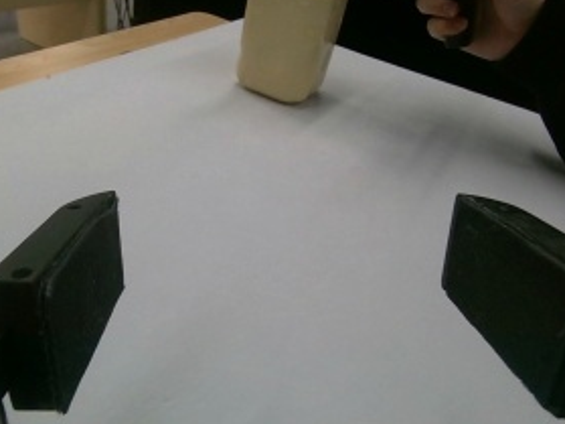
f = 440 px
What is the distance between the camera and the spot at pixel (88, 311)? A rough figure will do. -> 77 mm.
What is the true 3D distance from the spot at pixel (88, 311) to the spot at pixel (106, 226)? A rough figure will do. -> 18 mm.
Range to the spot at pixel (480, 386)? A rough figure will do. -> 246 mm.
